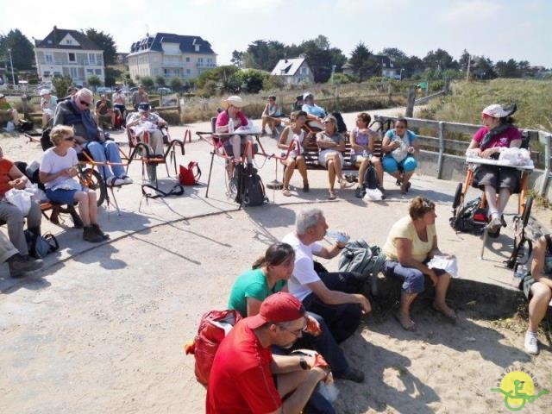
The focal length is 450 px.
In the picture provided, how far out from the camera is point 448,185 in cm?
824

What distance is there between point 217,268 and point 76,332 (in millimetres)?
1573

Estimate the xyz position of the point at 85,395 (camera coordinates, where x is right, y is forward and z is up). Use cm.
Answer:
(-122, 287, -121)

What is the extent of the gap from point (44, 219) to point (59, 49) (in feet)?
233

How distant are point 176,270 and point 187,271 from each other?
119 mm

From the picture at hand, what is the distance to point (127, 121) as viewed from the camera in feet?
28.5

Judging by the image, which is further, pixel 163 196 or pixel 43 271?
pixel 163 196

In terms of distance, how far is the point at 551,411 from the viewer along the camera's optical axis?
300 centimetres

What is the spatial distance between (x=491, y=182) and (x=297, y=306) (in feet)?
13.1

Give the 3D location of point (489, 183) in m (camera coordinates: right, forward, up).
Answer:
(2.52, 5.28, 0.28)

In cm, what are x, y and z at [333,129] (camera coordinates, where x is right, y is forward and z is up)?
(96, 748, 129)

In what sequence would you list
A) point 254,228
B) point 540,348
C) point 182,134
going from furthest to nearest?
point 182,134, point 254,228, point 540,348

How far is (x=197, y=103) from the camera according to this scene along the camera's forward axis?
68.4 ft

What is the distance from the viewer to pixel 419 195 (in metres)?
7.37

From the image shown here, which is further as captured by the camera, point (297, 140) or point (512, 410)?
point (297, 140)

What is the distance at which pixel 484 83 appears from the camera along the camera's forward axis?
85.4ft

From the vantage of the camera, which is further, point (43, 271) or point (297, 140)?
point (297, 140)

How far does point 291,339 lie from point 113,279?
274 cm

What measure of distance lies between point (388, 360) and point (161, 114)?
14.9 meters

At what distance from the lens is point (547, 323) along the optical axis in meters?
3.84

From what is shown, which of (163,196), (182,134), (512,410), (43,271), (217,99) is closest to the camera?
(512,410)

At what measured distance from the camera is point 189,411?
109 inches

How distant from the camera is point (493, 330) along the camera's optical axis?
387 cm
